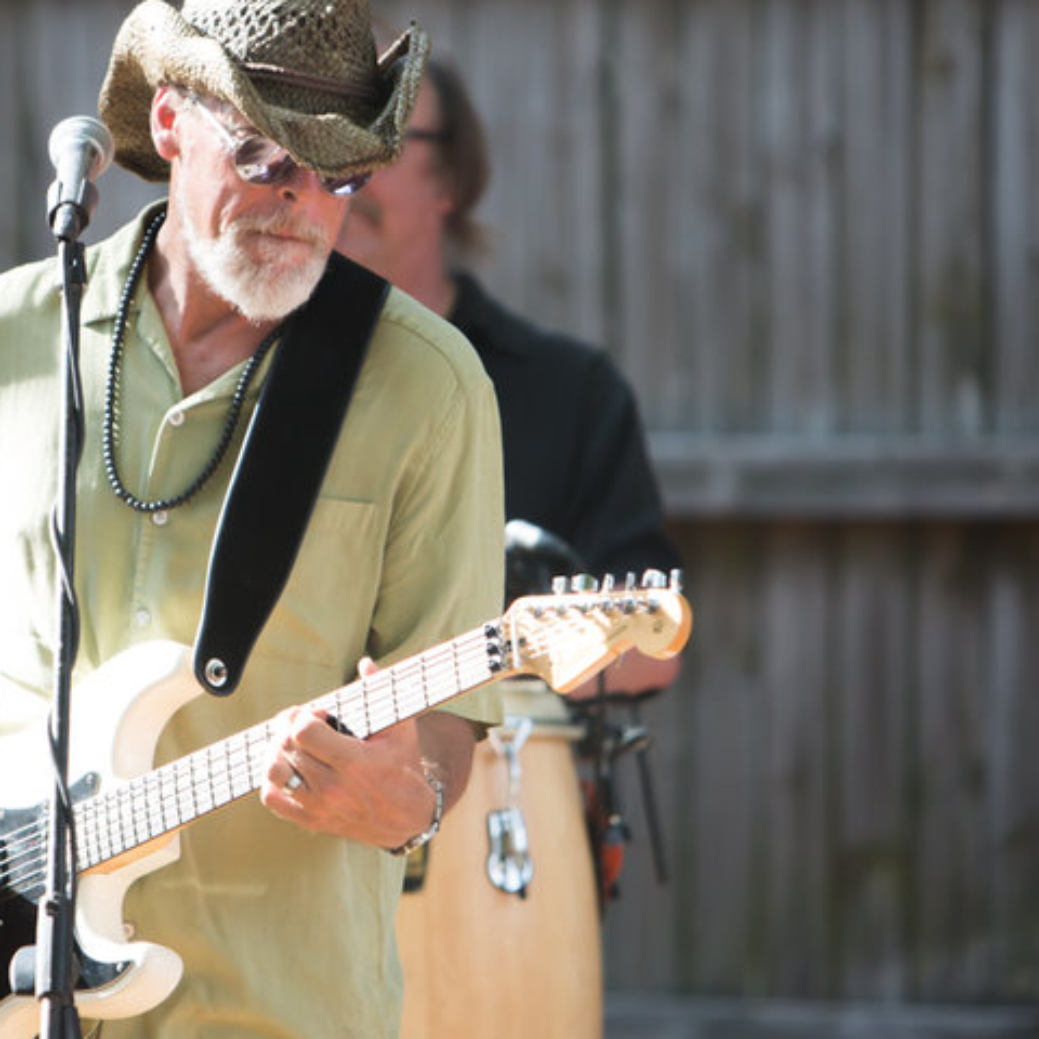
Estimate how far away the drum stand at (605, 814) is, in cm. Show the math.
Opposite edges: (600, 681), (611, 902)
Actual span ~ 36.7 cm
Span in pixels = sqrt((611 - 600)**2 + (902 - 681)**2) = 221 px
Focal length ~ 4530 px
Depth = focal length * actual span / span in pixels = 4530 * 36.7 / 221 = 752.3 cm
